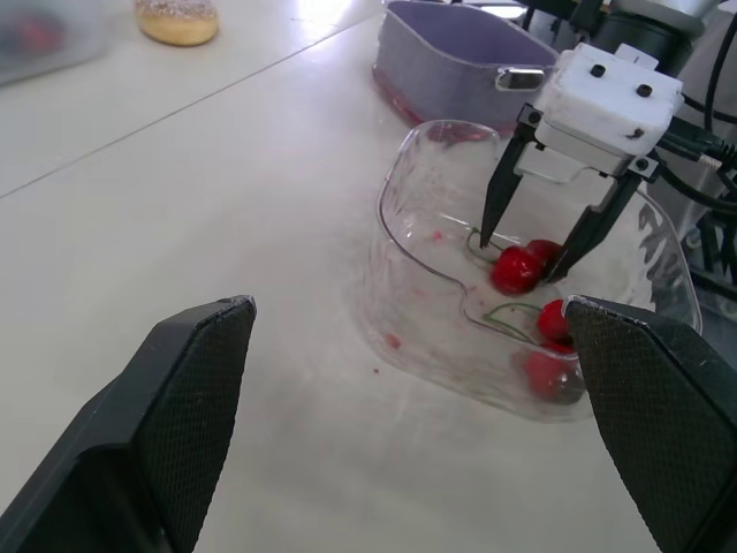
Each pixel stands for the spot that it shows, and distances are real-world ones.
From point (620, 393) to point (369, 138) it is 13.6 inches.
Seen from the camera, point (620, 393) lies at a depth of 3.2 inches.
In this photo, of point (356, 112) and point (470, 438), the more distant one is point (356, 112).
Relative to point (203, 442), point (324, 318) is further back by 6.9 inches.
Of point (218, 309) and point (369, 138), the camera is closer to point (218, 309).
